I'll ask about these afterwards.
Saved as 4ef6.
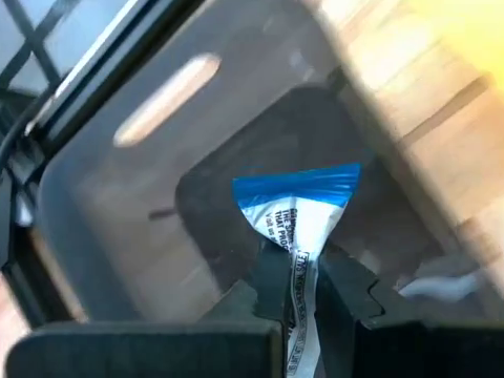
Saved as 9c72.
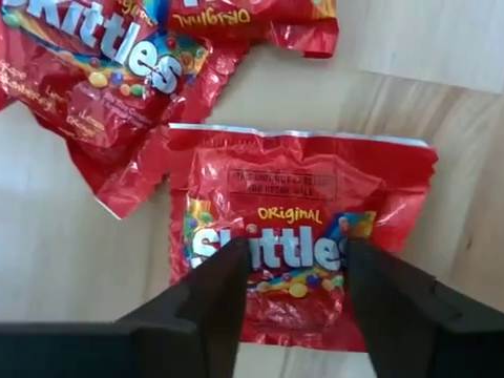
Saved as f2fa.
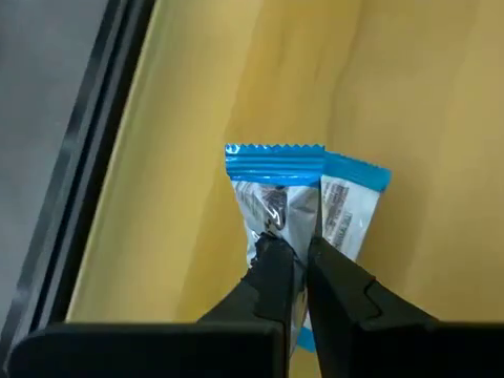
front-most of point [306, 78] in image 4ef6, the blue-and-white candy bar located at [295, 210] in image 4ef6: blue-and-white candy bar located at [295, 210] in image 4ef6
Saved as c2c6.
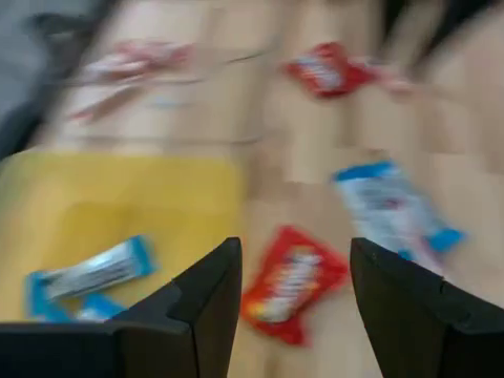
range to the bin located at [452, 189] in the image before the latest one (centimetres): 15
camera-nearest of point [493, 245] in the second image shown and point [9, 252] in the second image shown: point [493, 245] in the second image shown
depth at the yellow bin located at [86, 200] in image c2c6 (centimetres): 31
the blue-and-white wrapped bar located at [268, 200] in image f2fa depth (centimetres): 10
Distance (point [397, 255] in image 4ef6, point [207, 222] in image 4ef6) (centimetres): 11
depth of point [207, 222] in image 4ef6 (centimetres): 21
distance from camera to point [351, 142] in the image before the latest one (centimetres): 17
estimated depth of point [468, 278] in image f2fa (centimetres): 14
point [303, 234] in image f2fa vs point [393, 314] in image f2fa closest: point [393, 314] in image f2fa
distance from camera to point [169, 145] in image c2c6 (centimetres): 35
